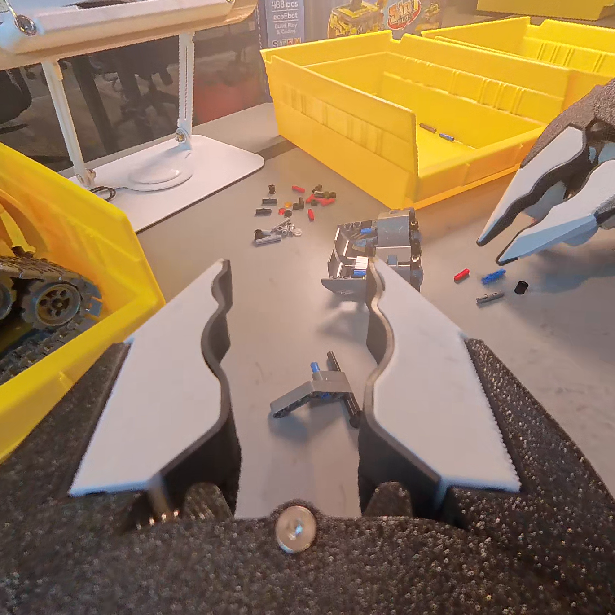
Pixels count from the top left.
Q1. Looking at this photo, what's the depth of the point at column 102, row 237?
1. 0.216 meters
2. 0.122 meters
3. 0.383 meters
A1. 1. 0.216 meters

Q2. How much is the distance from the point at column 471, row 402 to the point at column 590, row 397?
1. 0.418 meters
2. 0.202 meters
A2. 2. 0.202 meters

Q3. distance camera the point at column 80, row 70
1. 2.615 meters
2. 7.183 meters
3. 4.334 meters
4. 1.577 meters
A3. 4. 1.577 meters

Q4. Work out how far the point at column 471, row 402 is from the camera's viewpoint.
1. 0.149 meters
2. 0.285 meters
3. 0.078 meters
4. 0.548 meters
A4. 3. 0.078 meters

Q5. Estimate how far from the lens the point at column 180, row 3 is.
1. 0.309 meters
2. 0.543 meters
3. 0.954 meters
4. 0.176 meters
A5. 1. 0.309 meters

